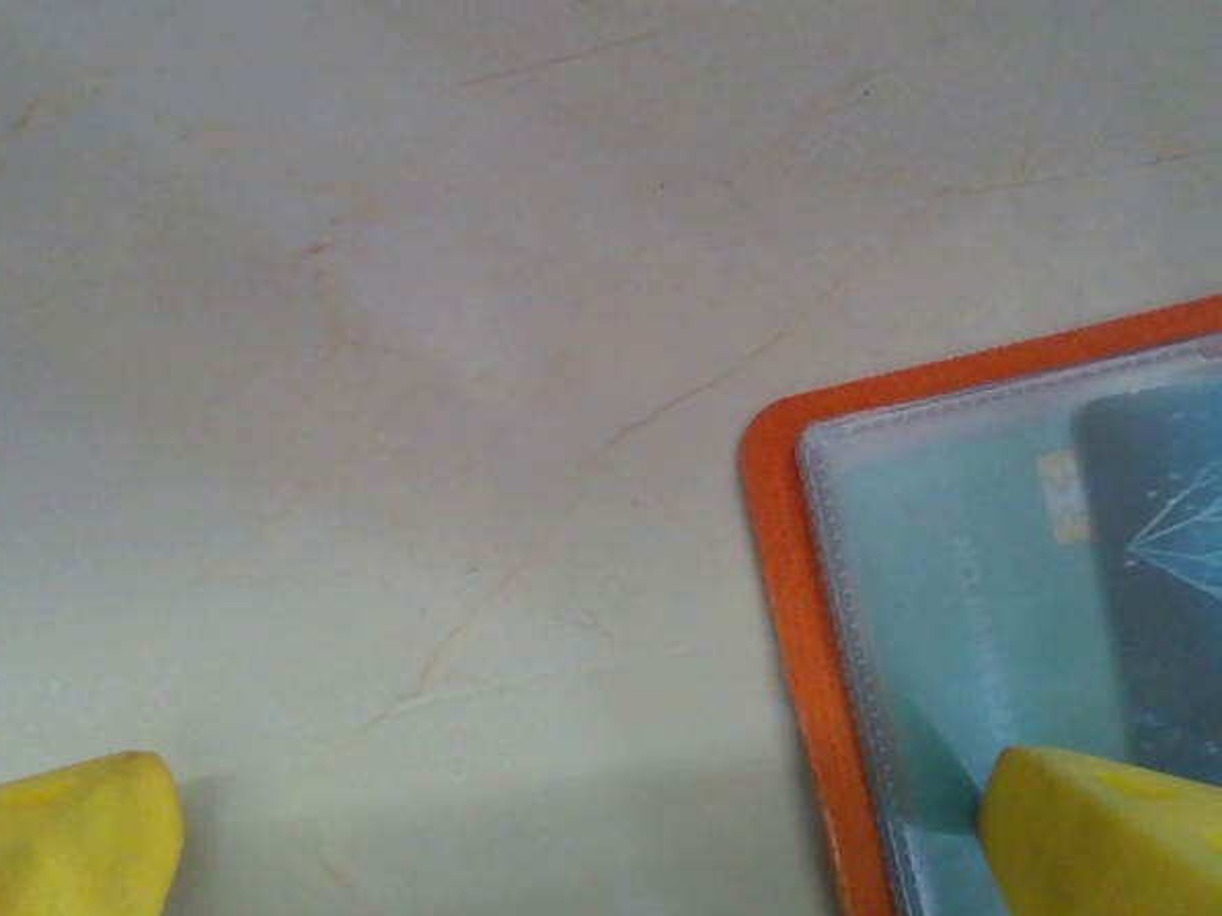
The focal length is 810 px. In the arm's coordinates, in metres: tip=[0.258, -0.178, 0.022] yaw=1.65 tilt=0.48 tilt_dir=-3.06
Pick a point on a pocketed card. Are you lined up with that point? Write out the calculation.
Pocketed card: at (1151, 442)
Spot straight below the gripper: (579, 772)
Offset right in the image ≈ 0.070 m
Offset up in the image ≈ 0.041 m
Image right, in the arm's axes = (cos(yaw), sin(yaw)) = (cos(1.65), sin(1.65)) = (-0.079, 0.997)
Image up, in the arm's axes = (-sin(yaw), cos(yaw)) = (-0.997, -0.079)
Move = offset right × image right + offset up × image up = 0.070 × (-0.079, 0.997) + 0.041 × (-0.997, -0.079) = (-0.046, 0.067) m
New position = tip + move = (0.258, -0.178) + (-0.046, 0.067) = (0.212, -0.111) m
Distance to move = √((-0.046)² + 0.067²) = 0.081 m
Lined up (within 0.02 m)? 0.081 ≥ 0.02, so no
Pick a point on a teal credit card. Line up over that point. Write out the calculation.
Teal credit card: at (964, 569)
Spot straight below the gripper: (579, 772)
Offset right in the image ≈ 0.047 m
Offset up in the image ≈ 0.025 m
Image right, in the arm's axes = (cos(yaw), sin(yaw)) = (cos(1.65), sin(1.65)) = (-0.079, 0.997)
Image up, in the arm's axes = (-sin(yaw), cos(yaw)) = (-0.997, -0.079)
Move = offset right × image right + offset up × image up = 0.047 × (-0.079, 0.997) + 0.025 × (-0.997, -0.079) = (-0.029, 0.045) m
New position = tip + move = (0.258, -0.178) + (-0.029, 0.045) = (0.229, -0.133) m
Distance to move = √((-0.029)² + 0.045²) = 0.054 m
Lined up before the move (within 0.02 m)? 0.054 ≥ 0.02, so no
